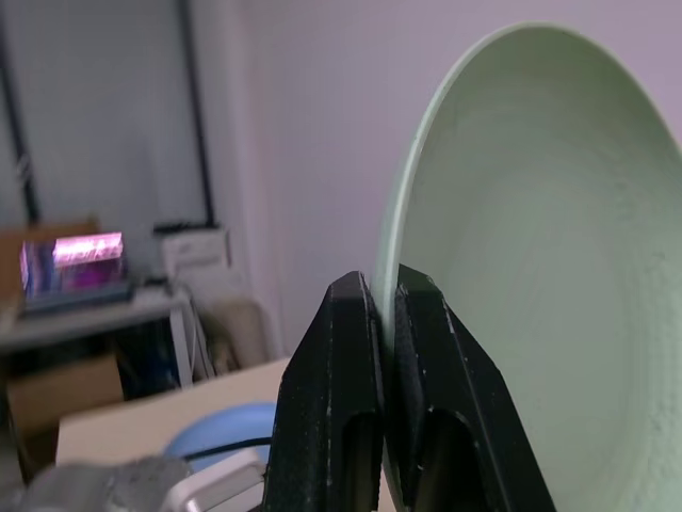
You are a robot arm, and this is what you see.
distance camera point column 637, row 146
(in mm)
164 mm
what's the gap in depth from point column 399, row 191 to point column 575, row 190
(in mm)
74 mm
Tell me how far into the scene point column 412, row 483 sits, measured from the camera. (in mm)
66 mm
